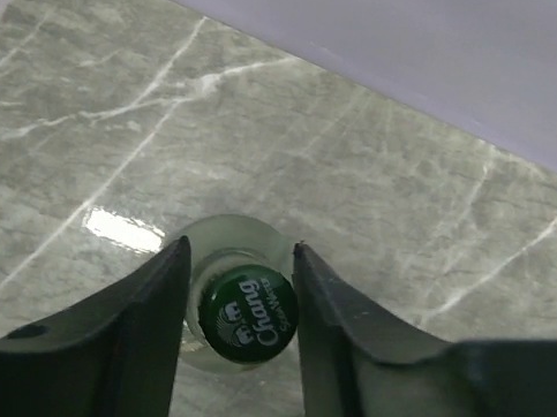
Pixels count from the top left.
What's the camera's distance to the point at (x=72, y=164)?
27 centimeters.
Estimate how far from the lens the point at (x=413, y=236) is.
32 centimeters.
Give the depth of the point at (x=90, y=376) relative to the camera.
6 centimeters.
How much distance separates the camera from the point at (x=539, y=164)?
34 centimeters.
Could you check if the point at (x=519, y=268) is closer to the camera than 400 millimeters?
Yes.
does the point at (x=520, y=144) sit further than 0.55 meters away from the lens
No.
